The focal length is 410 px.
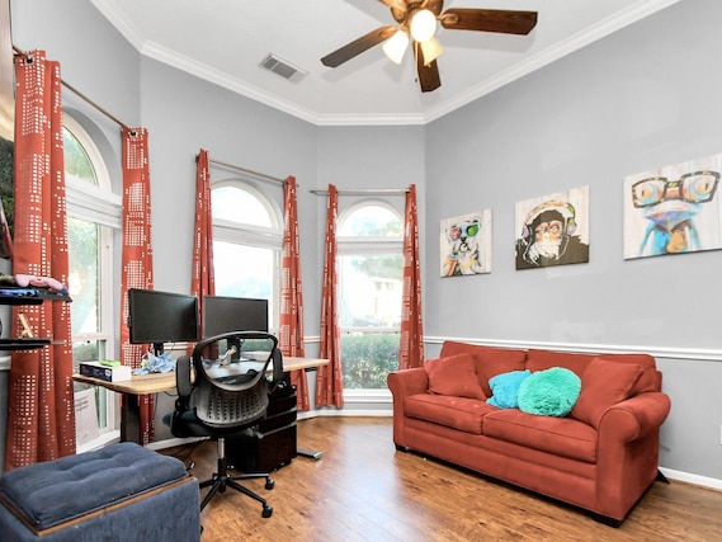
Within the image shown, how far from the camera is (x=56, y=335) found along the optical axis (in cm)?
232

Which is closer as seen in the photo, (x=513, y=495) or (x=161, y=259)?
(x=513, y=495)

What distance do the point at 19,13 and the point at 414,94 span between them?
3.02m

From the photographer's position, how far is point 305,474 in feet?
9.39

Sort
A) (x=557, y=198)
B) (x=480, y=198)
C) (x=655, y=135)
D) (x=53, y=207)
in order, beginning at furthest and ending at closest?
(x=480, y=198)
(x=557, y=198)
(x=655, y=135)
(x=53, y=207)

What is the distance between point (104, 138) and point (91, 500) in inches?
99.2

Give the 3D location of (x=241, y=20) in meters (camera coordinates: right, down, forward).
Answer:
(-0.90, -1.90, 3.15)

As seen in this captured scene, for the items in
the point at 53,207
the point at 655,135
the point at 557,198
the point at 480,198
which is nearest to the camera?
the point at 53,207

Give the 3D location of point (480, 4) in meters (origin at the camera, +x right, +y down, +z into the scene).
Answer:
(0.86, -1.92, 2.91)

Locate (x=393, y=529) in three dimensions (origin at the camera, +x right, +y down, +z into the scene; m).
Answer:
(0.17, 1.34, 2.11)

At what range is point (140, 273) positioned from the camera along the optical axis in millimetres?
3112

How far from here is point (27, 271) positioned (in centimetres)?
212

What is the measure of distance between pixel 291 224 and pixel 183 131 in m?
1.26

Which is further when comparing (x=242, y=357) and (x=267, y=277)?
(x=267, y=277)

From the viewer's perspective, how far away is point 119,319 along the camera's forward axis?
3131mm

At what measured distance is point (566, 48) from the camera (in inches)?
129

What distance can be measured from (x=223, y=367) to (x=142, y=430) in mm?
1015

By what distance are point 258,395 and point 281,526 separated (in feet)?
2.24

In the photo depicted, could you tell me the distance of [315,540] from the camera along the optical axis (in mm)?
2045

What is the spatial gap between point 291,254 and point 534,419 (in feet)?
8.89

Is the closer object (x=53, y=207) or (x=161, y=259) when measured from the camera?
(x=53, y=207)

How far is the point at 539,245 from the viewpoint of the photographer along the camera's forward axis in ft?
11.1

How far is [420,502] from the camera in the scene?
2.40 m
